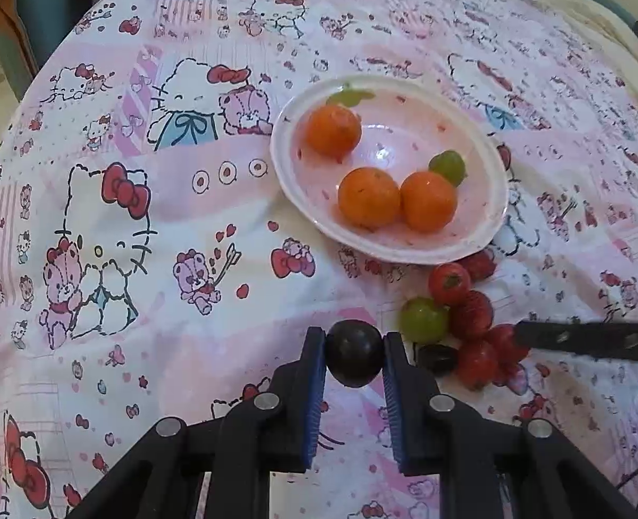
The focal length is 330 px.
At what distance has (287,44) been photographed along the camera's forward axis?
12.22 inches

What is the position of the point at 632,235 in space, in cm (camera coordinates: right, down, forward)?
(36.3, -2.9, 24.6)

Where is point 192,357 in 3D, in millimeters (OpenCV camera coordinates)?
(-72, 55, 168)

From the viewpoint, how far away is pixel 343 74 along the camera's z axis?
26.9 centimetres

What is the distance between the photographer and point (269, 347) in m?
0.18

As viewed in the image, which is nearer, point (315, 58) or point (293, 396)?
point (293, 396)

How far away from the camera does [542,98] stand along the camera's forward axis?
0.33 meters

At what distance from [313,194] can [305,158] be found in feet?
0.12

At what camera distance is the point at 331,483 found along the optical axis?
0.502 ft

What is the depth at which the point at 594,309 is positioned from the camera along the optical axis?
0.691 ft

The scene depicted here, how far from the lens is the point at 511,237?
0.24 m

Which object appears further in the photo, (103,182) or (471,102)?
(471,102)

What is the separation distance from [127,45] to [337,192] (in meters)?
0.29

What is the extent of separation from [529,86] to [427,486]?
1.556 feet

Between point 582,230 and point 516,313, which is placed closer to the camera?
point 516,313

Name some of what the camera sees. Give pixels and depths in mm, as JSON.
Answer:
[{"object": "pink cartoon-print cloth", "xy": [138, 214], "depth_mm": 205}, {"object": "green grape", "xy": [447, 166], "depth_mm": 244}, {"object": "shallow pink-and-white plate", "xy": [293, 182], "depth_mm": 219}]

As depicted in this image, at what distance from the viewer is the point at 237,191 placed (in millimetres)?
226

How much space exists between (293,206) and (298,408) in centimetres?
16.8
